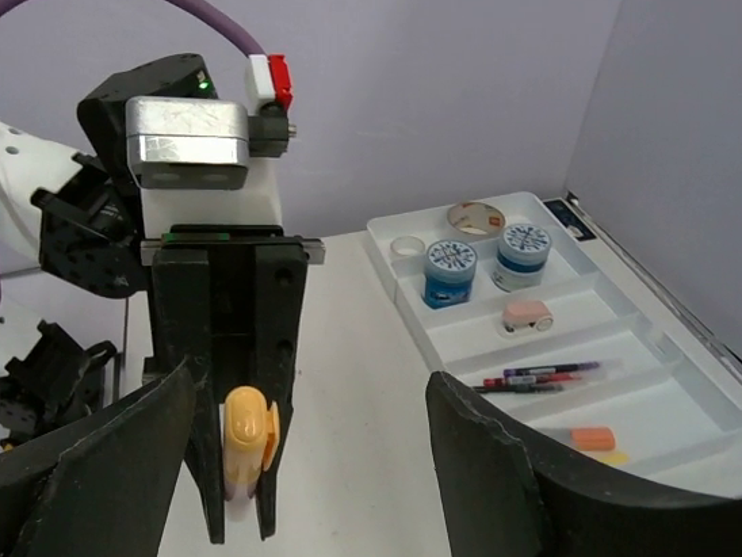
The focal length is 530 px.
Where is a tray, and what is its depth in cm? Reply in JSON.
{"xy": [670, 418], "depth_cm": 57.1}
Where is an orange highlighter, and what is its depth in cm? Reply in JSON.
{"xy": [252, 424], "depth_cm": 17.3}
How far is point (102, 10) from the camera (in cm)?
58.2
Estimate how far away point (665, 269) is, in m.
0.732
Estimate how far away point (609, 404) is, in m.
0.587
